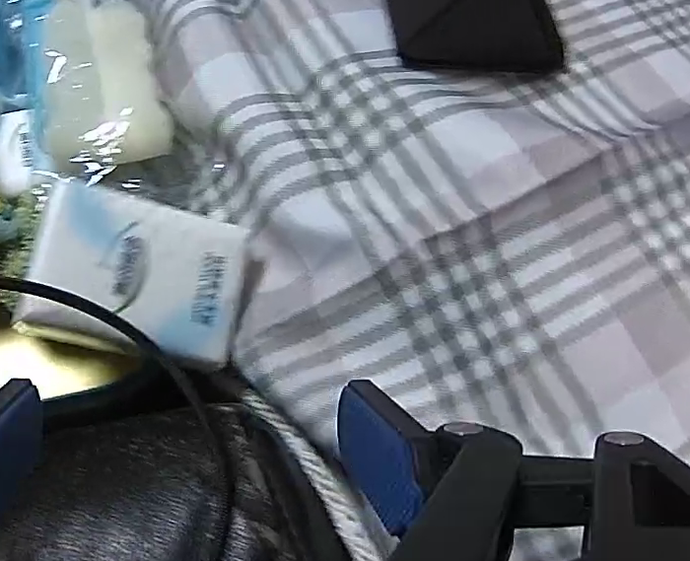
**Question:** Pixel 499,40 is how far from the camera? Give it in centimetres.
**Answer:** 27.4 cm

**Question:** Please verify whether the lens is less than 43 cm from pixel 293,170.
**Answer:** yes

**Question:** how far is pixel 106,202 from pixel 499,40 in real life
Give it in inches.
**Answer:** 6.3 in

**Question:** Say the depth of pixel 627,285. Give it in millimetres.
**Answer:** 245 mm

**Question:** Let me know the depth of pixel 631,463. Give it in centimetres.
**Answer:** 8.8 cm

